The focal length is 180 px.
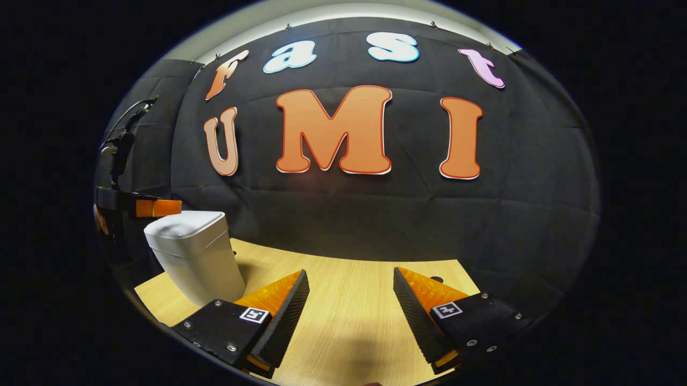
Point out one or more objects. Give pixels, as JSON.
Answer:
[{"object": "bare desktop", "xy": [349, 332]}, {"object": "lid", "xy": [182, 224]}]

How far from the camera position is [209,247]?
0.27 metres

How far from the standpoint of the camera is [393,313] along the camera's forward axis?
0.34 metres

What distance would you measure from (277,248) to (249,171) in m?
0.37

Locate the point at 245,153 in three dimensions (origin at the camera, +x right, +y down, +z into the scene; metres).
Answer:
(-0.361, -0.186, 0.520)

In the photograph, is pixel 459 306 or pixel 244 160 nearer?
pixel 459 306

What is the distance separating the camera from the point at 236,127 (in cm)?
49.7

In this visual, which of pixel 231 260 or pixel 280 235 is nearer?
pixel 231 260

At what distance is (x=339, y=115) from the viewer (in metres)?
0.43

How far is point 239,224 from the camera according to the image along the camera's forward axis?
64.4 cm

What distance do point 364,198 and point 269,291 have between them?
42.0 cm

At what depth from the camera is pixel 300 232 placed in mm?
591

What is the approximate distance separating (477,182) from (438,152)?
17.5cm

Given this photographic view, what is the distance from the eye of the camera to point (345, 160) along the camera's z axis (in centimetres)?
46.4

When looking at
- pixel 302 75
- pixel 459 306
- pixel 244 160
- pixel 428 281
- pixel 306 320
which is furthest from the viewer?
pixel 244 160

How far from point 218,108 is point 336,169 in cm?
62.3

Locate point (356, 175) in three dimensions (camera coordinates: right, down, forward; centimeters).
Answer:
(3.1, -7.3, 47.7)

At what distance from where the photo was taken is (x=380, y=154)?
443 mm
